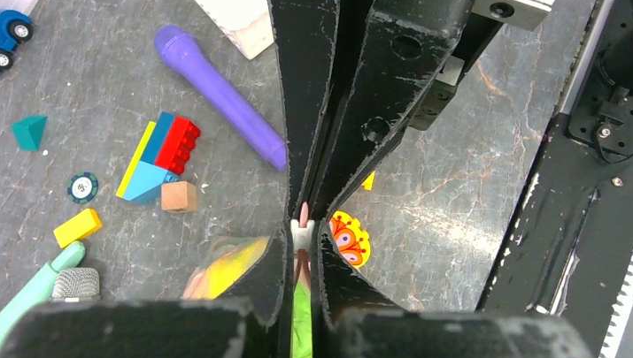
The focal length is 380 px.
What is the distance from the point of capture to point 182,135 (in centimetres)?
43.9

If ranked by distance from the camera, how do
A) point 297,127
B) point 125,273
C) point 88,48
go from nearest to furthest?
point 297,127 → point 125,273 → point 88,48

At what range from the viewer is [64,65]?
0.515 meters

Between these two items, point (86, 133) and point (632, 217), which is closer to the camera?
point (632, 217)

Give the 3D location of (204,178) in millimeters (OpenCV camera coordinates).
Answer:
(-135, -1, 458)

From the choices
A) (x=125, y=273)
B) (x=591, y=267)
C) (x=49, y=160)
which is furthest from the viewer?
(x=49, y=160)

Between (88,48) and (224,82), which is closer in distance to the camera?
(224,82)

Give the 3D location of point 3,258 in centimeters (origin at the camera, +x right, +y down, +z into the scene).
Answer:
(-38.6, 9.8, 45.9)

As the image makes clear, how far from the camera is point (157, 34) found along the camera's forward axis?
0.463m

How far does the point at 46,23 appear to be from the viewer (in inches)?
21.02

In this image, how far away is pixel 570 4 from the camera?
0.466 metres

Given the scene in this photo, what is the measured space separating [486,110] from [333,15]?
400mm

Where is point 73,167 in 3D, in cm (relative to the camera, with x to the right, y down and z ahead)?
(-30.8, -1.5, 47.7)

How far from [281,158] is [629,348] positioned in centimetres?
39.7

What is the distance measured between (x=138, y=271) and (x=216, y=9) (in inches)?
12.27

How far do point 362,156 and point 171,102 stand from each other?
418 millimetres

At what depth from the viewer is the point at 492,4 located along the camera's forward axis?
0.324 feet

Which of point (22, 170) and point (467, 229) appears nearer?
point (467, 229)

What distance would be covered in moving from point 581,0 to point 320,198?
0.505 meters

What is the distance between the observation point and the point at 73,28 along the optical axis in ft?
1.730

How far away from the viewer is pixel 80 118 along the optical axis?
493 mm

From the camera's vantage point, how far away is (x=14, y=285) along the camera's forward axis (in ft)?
1.474

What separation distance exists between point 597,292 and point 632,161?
0.147 m
